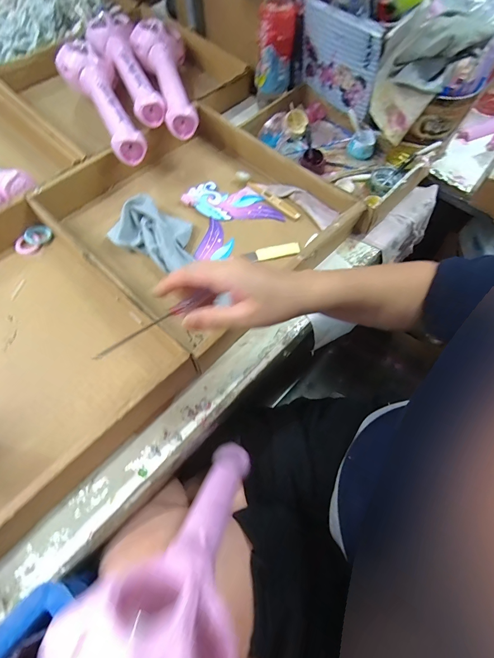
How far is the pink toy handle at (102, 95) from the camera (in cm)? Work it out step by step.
Edge pixels: (65, 43), (144, 157)
True size ≈ 24.8 cm
Size in pixels = √((144 − 65)² + (157 − 43)²) = 139 px
Focal length ≈ 320 px
Depth = focal length × true size ÷ size in pixels = 320 × 24.8 ÷ 139 = 57.1 cm
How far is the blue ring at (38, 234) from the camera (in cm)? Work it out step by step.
Edge pixels: (22, 234), (53, 234)
True size ≈ 4.8 cm
Size in pixels = 53 − 22 = 31 px
Depth = focal length × true size ÷ size in pixels = 320 × 4.8 ÷ 31 = 49.5 cm
